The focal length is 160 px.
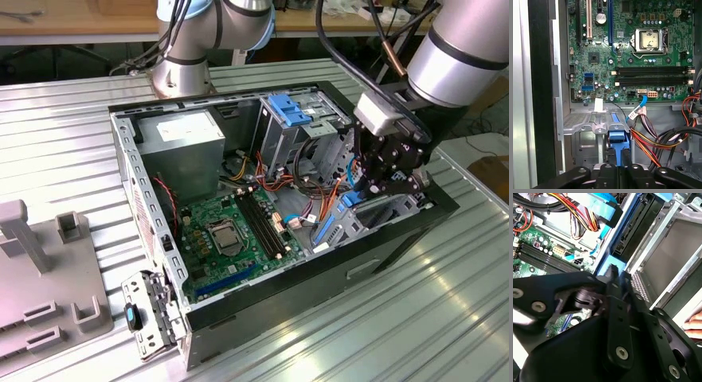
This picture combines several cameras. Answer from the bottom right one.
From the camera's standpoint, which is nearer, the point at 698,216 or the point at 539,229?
the point at 698,216

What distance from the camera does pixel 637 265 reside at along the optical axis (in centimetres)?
16.8

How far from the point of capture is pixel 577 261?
30.3cm

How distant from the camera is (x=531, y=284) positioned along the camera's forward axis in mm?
78

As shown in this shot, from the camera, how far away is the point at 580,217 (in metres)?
0.218

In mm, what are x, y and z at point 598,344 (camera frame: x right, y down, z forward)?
(-4, 26, 71)

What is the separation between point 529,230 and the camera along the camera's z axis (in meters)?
0.283

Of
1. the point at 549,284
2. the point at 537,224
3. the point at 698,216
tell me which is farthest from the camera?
the point at 537,224

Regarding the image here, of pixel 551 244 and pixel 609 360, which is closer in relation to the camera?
pixel 609 360

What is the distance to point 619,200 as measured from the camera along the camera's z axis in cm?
24.1

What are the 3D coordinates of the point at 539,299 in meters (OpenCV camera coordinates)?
(-0.031, 0.005, 0.072)

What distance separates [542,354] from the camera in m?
0.056

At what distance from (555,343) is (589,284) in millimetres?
51

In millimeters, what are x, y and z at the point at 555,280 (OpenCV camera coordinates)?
(-30, -4, 90)

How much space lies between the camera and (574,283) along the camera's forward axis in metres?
0.097

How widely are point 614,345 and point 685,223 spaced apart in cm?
23.5

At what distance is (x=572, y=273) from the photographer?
4.17 inches

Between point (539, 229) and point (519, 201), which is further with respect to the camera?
point (539, 229)

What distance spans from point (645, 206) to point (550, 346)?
14.0 cm

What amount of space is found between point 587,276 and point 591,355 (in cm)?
5.9

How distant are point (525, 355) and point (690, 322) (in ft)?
1.352

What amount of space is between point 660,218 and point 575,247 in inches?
7.52

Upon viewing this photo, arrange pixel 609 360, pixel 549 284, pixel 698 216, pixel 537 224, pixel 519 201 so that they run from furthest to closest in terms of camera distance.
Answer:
pixel 537 224
pixel 519 201
pixel 698 216
pixel 549 284
pixel 609 360
